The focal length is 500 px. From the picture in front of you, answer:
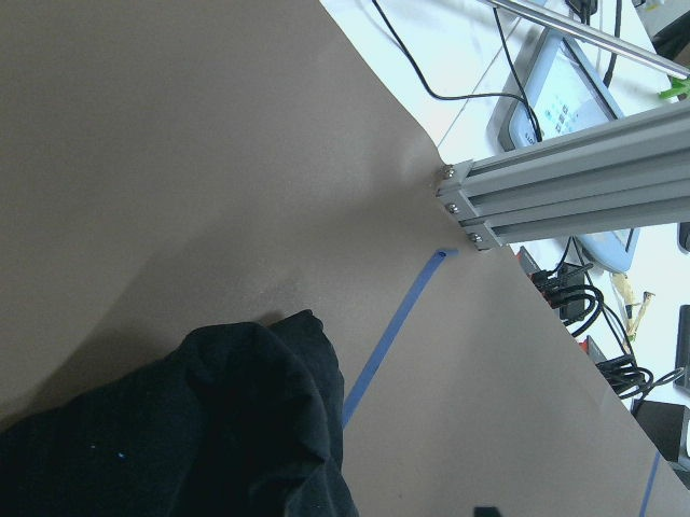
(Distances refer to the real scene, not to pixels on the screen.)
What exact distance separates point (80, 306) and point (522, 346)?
340mm

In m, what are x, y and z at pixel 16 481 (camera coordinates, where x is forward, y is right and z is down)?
(0.196, -0.129, 0.087)

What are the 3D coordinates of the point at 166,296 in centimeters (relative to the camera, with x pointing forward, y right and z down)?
(25.9, -9.2, 1.8)

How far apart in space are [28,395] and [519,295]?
0.358 m

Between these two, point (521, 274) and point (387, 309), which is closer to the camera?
point (387, 309)

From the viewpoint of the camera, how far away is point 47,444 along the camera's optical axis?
20.1 cm

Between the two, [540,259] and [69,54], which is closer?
[69,54]

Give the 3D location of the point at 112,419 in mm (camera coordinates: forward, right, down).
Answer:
(202, -94, 64)

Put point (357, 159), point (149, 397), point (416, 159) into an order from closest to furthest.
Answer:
point (149, 397) → point (357, 159) → point (416, 159)

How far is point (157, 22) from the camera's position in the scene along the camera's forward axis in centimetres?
26.7

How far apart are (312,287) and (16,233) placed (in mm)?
156

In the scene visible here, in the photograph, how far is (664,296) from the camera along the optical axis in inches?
33.23

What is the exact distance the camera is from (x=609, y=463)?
49.8cm

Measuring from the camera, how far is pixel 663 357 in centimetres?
82.6

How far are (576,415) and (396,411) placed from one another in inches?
8.86

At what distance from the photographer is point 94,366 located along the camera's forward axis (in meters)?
0.236

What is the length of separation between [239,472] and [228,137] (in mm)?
177

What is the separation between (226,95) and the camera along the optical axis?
0.287 m

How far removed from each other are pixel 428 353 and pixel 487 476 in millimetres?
117

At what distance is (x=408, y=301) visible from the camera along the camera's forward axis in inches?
14.00

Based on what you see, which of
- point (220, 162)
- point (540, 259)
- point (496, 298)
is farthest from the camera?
point (540, 259)

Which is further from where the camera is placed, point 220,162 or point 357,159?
point 357,159

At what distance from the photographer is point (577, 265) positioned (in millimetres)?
655
